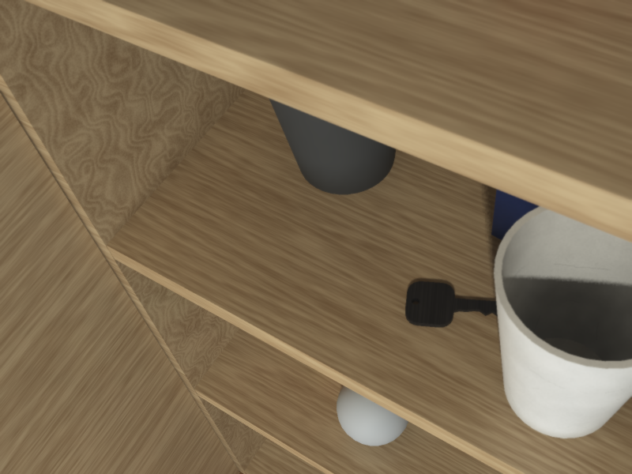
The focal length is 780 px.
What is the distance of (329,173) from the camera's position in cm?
45.4

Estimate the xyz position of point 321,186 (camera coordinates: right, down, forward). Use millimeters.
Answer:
(4, -31, 471)

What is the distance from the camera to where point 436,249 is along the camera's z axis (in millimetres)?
444

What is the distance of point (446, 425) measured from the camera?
15.15 inches

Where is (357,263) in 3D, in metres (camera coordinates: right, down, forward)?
(0.024, 0.015, 0.445)

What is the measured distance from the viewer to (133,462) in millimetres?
624

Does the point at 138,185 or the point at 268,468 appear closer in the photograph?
the point at 138,185

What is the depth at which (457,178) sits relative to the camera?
47.1 centimetres

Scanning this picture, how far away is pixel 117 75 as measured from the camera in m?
0.423

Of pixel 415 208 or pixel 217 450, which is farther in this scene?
pixel 217 450

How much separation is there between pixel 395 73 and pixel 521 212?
8.23 inches

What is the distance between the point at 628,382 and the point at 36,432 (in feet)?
1.195

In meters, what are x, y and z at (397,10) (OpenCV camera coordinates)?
(0.025, -0.069, 0.237)

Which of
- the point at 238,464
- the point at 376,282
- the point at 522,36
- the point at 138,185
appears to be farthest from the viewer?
the point at 238,464

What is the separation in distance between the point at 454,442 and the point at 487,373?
3.9 centimetres

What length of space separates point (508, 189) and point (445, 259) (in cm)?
23.0

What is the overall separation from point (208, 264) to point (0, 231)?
0.115 m

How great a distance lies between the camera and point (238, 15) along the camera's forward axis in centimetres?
24.4

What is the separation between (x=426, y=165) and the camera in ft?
1.572

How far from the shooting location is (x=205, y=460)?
749 millimetres

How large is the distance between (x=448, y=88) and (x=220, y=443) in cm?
61.4

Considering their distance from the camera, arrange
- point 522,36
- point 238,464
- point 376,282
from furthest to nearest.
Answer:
point 238,464 → point 376,282 → point 522,36

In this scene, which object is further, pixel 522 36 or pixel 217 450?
pixel 217 450
